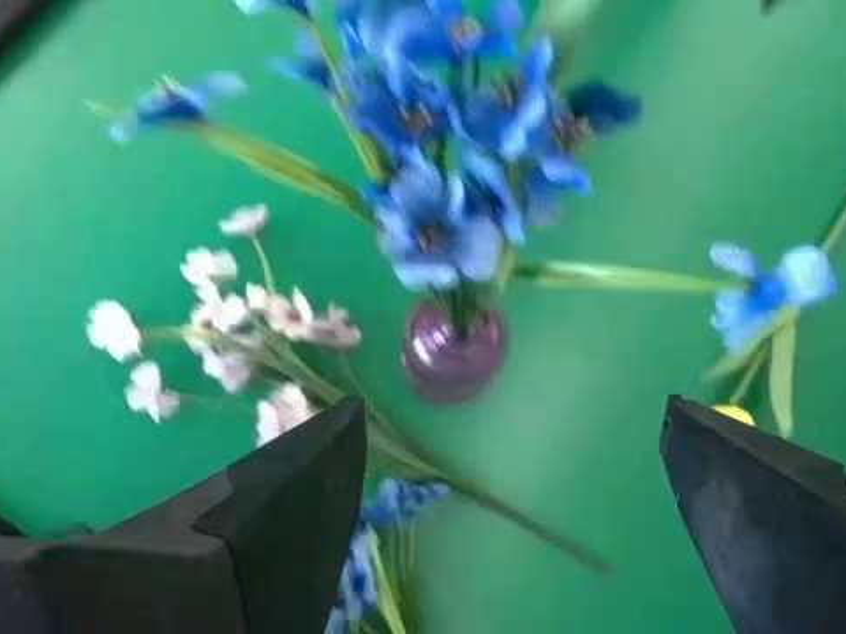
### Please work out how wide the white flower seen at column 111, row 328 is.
2.7 cm

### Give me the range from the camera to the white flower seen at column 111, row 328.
36.0 cm

